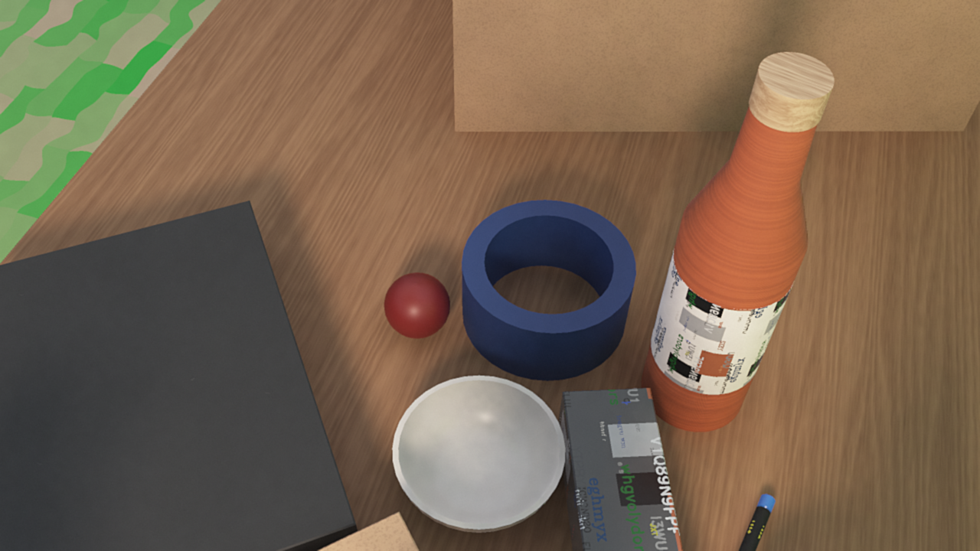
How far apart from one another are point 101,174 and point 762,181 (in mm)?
468

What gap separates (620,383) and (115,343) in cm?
28.6

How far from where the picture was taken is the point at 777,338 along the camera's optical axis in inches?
22.90

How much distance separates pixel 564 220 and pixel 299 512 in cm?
23.7

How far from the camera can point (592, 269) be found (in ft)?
1.950

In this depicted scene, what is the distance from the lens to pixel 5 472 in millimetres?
466

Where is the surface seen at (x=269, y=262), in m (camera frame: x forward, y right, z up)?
(0.555, -0.130, 0.007)

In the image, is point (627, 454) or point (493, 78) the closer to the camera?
point (627, 454)

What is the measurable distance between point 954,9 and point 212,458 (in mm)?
540

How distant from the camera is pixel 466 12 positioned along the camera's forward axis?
2.025ft

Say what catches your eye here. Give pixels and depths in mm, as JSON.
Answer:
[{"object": "bottle", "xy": [737, 253], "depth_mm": 427}]

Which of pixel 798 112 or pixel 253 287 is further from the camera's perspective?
pixel 253 287

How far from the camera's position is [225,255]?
0.558 metres

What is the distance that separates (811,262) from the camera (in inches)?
24.48

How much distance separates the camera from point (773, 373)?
565 mm

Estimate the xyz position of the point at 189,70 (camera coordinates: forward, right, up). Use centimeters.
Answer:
(73.7, -23.5, 16.0)

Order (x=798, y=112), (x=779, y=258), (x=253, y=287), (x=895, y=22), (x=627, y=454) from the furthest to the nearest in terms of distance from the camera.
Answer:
(x=895, y=22)
(x=253, y=287)
(x=627, y=454)
(x=779, y=258)
(x=798, y=112)

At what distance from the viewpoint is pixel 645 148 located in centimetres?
68.9
